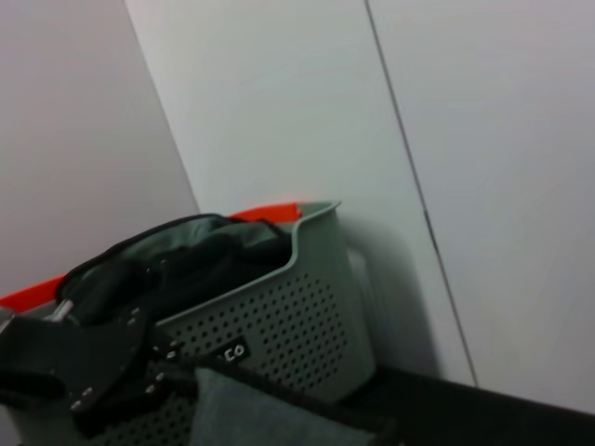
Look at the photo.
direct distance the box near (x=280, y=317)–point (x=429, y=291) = 17.2 centimeters
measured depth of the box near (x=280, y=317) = 52.9 centimeters
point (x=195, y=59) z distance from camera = 74.2 centimeters
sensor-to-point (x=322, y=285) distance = 55.6 centimeters
